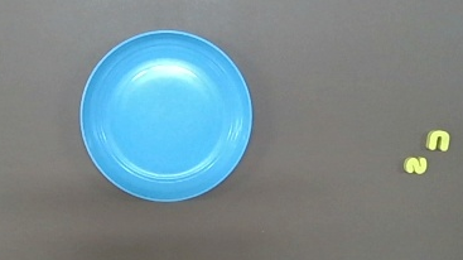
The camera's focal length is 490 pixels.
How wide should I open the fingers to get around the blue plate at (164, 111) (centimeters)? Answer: about 19.6cm
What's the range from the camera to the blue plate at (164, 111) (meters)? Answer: about 0.580m
